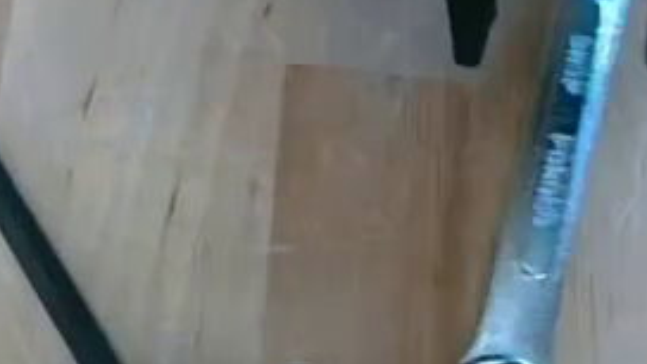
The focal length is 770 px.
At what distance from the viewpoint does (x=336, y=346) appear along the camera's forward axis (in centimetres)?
9.8

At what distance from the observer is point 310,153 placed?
0.105m

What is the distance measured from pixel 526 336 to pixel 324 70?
45 millimetres

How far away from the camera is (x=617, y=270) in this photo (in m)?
0.104

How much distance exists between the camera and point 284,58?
0.109m

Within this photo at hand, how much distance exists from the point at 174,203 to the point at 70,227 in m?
0.014

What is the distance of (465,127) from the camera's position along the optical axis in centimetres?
10.8

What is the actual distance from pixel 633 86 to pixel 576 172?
0.017m

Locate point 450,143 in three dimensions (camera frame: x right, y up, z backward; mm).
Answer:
(18, 5, -108)

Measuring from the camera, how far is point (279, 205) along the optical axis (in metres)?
0.103

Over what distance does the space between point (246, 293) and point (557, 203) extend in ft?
0.142

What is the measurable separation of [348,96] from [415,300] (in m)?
0.030

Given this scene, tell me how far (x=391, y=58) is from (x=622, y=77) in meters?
0.034

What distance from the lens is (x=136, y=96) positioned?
106 millimetres

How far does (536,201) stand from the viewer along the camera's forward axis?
0.104 m

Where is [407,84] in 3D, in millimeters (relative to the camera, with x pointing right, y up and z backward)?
(12, 13, -110)

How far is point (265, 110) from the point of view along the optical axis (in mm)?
107

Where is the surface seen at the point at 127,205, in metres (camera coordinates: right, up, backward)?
(-0.026, -0.003, -0.101)
